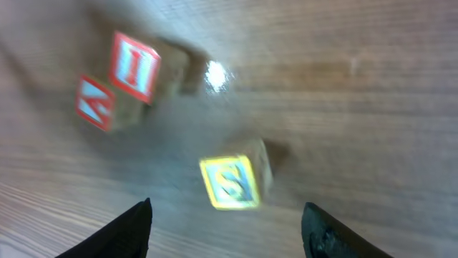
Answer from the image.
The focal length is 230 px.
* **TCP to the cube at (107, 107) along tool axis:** 6.4cm
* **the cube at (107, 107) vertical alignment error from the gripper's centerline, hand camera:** up: 2.4cm
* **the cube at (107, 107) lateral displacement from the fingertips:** left: 7.4cm
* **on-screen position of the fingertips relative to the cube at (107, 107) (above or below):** below
